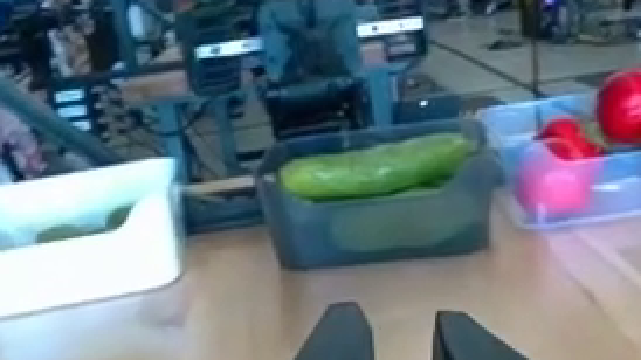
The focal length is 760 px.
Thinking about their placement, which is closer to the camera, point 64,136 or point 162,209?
point 162,209

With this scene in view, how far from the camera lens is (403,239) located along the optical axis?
62.0cm

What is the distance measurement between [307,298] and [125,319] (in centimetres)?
14.2

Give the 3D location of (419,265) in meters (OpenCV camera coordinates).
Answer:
(0.080, 0.069, 0.603)

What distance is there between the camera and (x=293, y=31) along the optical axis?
571 millimetres

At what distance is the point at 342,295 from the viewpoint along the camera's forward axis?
0.57m

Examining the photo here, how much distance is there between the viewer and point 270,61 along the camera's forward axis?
1.910 feet

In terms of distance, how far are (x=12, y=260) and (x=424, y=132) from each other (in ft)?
1.19

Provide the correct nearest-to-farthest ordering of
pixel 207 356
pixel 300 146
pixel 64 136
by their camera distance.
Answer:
pixel 207 356, pixel 300 146, pixel 64 136

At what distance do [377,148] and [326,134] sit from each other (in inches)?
2.31

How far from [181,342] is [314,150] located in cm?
23.2

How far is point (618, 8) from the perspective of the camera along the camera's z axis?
4.37 m

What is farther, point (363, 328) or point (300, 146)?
point (300, 146)

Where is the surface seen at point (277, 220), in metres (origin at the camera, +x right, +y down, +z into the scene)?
(-0.035, 0.035, 0.636)

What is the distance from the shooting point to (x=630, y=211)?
63.5 centimetres

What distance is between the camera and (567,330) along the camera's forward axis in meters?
0.47

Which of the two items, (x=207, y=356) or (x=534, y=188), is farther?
(x=534, y=188)

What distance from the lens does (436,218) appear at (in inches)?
24.16

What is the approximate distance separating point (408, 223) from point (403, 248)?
0.88 inches

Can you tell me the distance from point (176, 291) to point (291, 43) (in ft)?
0.73

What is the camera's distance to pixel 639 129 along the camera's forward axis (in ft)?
2.23

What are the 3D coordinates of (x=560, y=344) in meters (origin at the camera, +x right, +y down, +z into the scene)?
(0.147, 0.101, 0.456)

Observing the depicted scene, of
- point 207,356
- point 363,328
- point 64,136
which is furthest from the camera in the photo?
point 64,136
